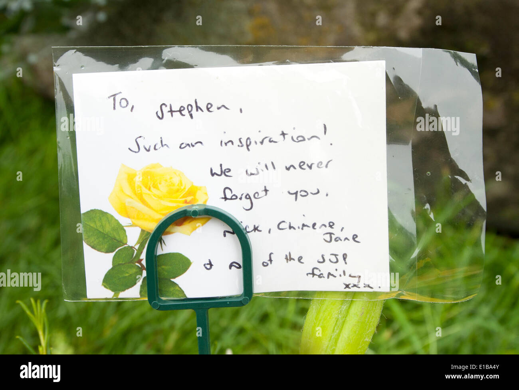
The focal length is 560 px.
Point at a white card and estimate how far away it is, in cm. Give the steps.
Location: (249, 159)
Edge pixels: (78, 147), (384, 193)
Apparent span = √((384 − 78)² + (193 − 147)²) = 309 px
Real span ≈ 9.0 cm
Depth = focal length × real span / apparent span = 560 × 9.0 / 309 = 16.3 cm
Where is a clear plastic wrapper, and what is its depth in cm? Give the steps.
Location: (411, 157)
Edge pixels: (56, 107), (482, 182)
Apparent span = √((482 − 56)² + (182 − 107)²) = 433 px
Real span ≈ 12.6 cm
Depth = focal length × real span / apparent span = 560 × 12.6 / 433 = 16.3 cm
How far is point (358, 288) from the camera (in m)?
0.165
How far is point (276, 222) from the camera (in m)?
0.163
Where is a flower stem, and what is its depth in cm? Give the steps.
Location: (339, 323)
Edge pixels: (302, 337), (381, 311)
Apparent span = √((381 − 302)² + (337 − 311)²) = 83 px
Real span ≈ 2.6 cm
Depth = focal length × real span / apparent span = 560 × 2.6 / 83 = 17.5 cm
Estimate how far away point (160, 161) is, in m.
0.162
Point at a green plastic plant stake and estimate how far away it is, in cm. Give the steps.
Location: (205, 301)
Edge pixels: (197, 204), (202, 353)
Apparent span = √((202 − 197)² + (353 − 204)²) = 149 px
Real span ≈ 4.2 cm
Depth = focal length × real span / apparent span = 560 × 4.2 / 149 = 15.8 cm
